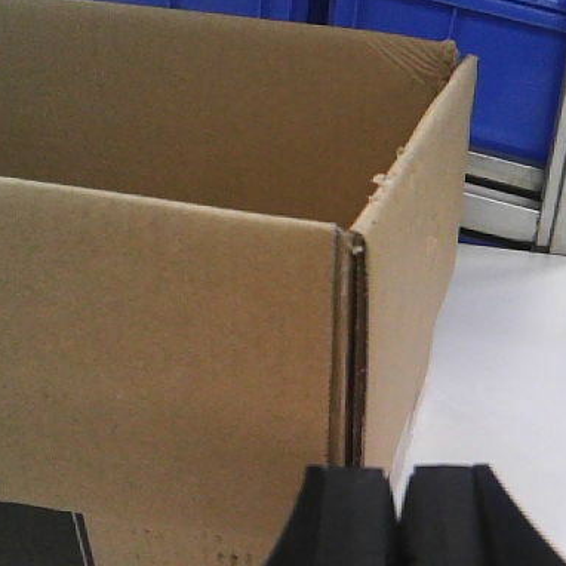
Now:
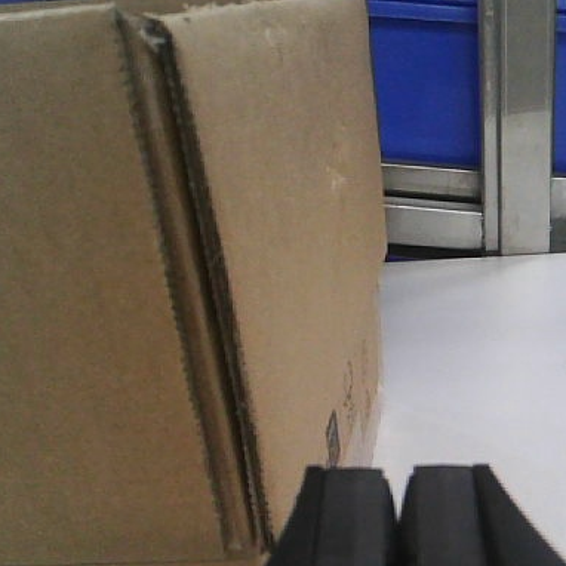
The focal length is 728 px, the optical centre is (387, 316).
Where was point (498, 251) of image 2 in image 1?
[547, 248]
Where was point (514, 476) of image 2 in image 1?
[527, 476]
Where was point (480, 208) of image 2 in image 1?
[539, 206]
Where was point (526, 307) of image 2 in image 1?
[563, 313]
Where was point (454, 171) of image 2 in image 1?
[521, 165]
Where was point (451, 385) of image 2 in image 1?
[485, 381]
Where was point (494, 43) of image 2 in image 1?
out of view
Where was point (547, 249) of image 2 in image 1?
out of view
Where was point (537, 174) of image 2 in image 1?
out of view
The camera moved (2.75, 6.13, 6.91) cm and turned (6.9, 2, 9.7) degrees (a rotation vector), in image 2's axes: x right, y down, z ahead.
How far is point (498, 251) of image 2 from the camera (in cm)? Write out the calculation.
In image 1: (547, 248)
Lens distortion: small
Without the rotation = (547, 248) rotated by (-6.9, -2, -9.7) degrees = (514, 312)
Disparity in y = 312 − 251 = 61 px
Pixels from centre = 312 − 316 = -4 px
Depth = (focal length × move down − pixels from centre × move ahead) ÷ disparity = (728 × 6.13 − (-4) × 6.91) ÷ 61 = (4462.64 − (-27.64)) ÷ 61 = 4490.28 ÷ 61 = 73.6 cm
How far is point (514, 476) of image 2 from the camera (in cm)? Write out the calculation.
In image 1: (527, 476)
Lens distortion: small
Without the rotation = (527, 476) rotated by (-6.9, -2, -9.7) degrees = (538, 544)
Disparity in y = 544 − 476 = 68 px
Pixels from centre = 544 − 316 = 228 px
Depth = (focal length × move down − pixels from centre × move ahead) ÷ disparity = (728 × 6.13 − 228 × 6.91) ÷ 68 = (4462.64 − 1575.48) ÷ 68 = 2887.16 ÷ 68 = 42.5 cm
